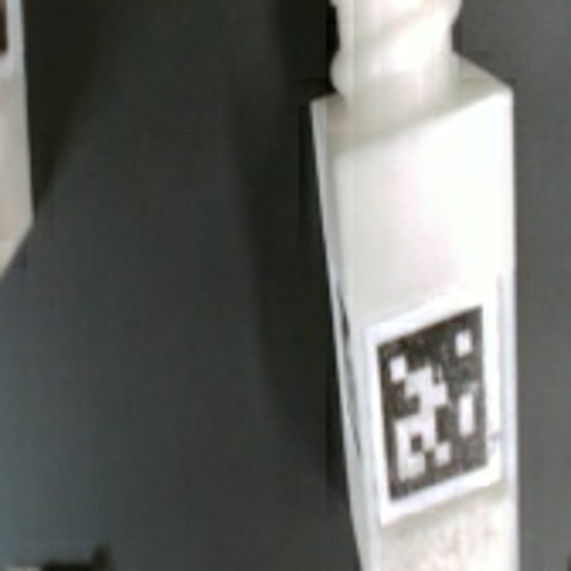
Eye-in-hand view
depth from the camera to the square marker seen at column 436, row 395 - 0.098m
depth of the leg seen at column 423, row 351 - 0.096m
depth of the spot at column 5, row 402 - 0.124m
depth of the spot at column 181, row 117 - 0.114m
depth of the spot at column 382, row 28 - 0.089m
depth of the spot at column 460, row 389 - 0.098m
